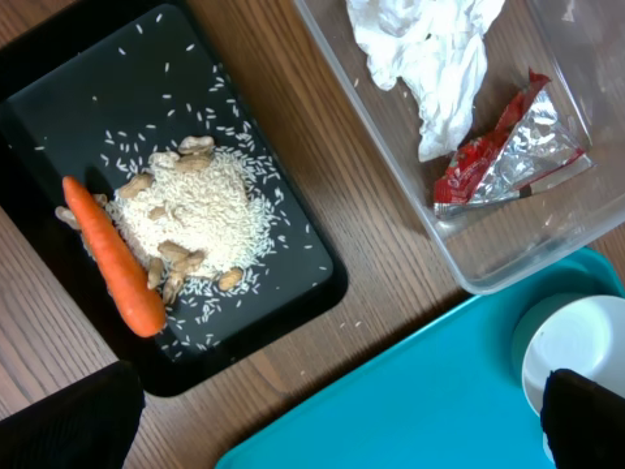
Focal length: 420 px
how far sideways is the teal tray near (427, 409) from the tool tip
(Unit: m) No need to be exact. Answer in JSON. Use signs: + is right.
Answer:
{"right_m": 0.08}
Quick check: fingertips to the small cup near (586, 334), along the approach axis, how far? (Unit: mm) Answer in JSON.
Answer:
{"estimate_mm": 232}
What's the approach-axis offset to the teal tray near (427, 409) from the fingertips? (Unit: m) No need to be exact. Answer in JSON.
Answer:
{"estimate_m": 0.21}
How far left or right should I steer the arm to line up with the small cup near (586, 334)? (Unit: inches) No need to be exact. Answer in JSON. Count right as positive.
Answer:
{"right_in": 9}
